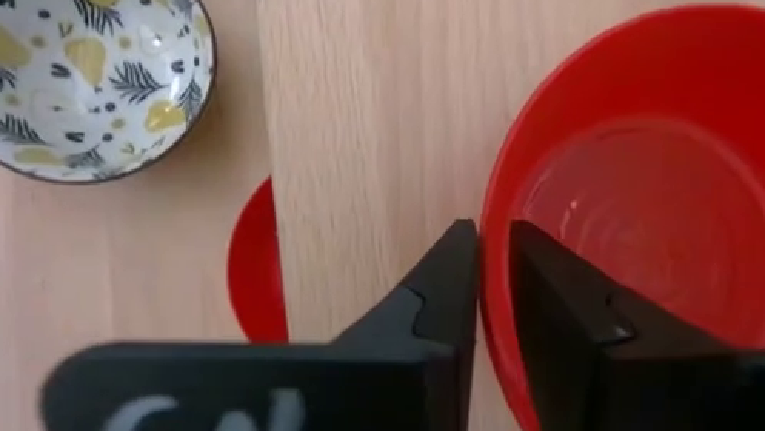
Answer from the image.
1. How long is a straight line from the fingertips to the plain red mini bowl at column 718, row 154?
0.078 m
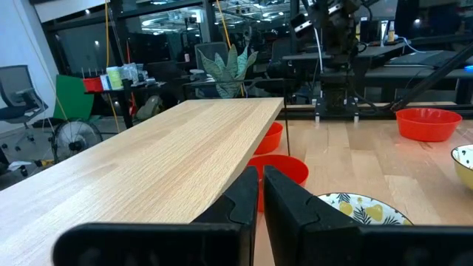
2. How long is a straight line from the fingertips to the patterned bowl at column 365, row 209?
0.245 m
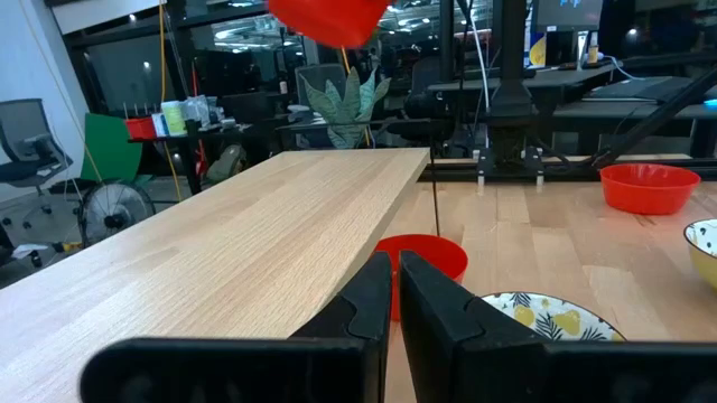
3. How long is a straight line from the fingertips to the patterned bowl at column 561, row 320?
0.244 m
